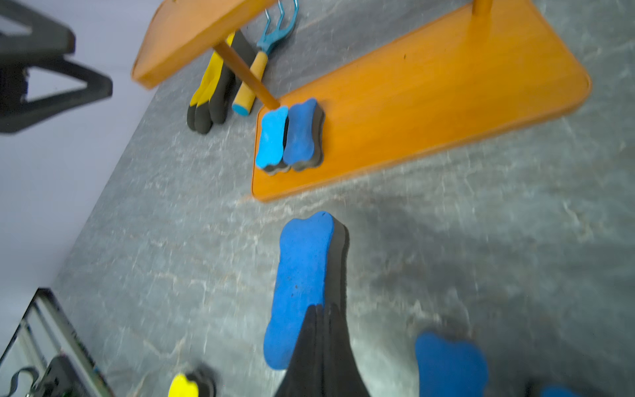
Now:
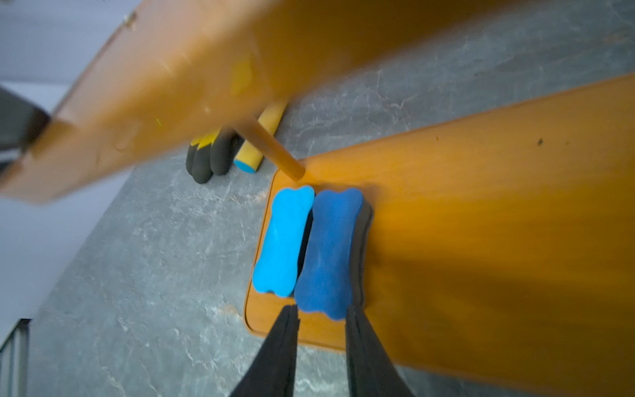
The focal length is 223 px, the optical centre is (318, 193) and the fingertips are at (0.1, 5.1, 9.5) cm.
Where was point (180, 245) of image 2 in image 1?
[195, 179]
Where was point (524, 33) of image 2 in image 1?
out of view
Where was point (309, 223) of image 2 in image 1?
[287, 123]
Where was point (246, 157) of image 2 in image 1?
[242, 101]
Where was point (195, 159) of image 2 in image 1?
[196, 115]
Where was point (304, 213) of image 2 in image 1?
[283, 120]
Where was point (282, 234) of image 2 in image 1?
[270, 135]
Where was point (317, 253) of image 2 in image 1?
[293, 134]
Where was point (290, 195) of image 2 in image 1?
[272, 114]
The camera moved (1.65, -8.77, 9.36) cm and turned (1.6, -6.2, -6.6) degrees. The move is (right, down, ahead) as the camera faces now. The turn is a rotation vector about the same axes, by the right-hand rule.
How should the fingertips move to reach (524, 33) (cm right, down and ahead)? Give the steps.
Match in image 1: out of view, so can't triangulate
Estimated depth: about 16.2 cm
Right of the camera: about 15.0 cm
Down from the camera: about -10.9 cm
Offset = (right, down, depth) - fingertips = (15.0, -10.9, 16.2) - (0.1, 5.1, 9.5) = (14.9, -16.0, 6.7) cm
If I closed now, would that point be between the fingertips? no
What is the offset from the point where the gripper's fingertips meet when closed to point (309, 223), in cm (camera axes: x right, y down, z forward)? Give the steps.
Match in image 1: (287, 123)
Lens distortion: small, but non-square pixels can throw off triangulation
Estimated depth: about 14.6 cm
Right of the camera: about -0.6 cm
Down from the camera: about 1.8 cm
Offset = (right, down, depth) - fingertips = (-0.6, 1.8, 14.6) - (0.1, 5.1, 9.5) = (-0.7, -3.3, 5.1) cm
If I closed now, would that point be between the fingertips? no
